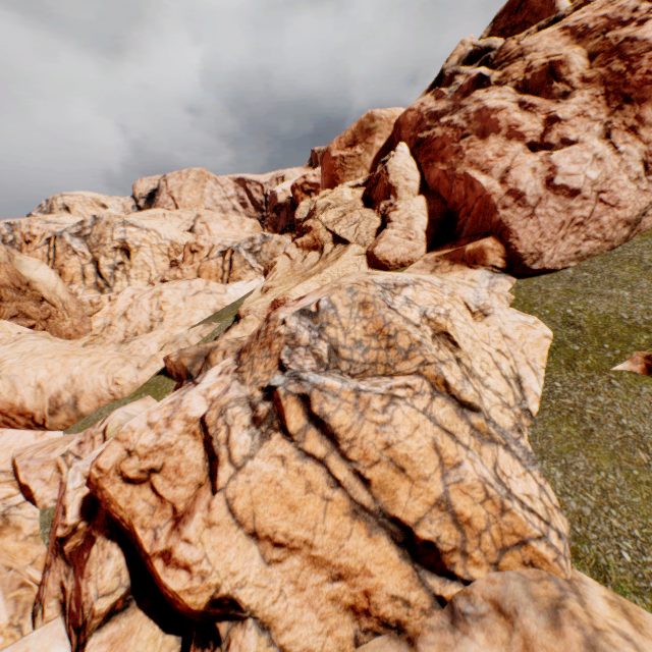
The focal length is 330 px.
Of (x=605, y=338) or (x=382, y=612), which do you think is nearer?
(x=382, y=612)

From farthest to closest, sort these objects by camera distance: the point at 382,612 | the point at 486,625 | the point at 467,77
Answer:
1. the point at 467,77
2. the point at 382,612
3. the point at 486,625

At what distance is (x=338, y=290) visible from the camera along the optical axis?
5.03 m

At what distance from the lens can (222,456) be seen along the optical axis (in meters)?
4.04

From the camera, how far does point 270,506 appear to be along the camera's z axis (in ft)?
12.3

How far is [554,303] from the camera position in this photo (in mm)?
6395

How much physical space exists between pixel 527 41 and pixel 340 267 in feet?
28.5

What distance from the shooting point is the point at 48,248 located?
1628 inches

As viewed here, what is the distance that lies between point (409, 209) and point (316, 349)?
6547 mm

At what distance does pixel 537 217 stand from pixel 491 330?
3.24 meters

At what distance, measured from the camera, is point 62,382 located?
853cm

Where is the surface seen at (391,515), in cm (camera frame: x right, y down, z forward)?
(76, 219, 376)

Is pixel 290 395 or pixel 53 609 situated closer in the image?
pixel 290 395

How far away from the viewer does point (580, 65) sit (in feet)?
25.3

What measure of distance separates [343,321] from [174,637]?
460cm

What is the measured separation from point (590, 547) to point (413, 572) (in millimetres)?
2170

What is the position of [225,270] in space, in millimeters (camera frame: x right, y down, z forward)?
(-8787, -4862, 28547)

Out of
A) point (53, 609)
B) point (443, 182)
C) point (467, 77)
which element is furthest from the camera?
point (467, 77)

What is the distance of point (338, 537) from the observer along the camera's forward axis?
3742 millimetres

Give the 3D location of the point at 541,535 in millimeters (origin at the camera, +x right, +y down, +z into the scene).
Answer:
(2453, 2383, 3711)

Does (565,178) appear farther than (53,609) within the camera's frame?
Yes

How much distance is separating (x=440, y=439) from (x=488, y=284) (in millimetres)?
4572

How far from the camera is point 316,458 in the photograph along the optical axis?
152 inches
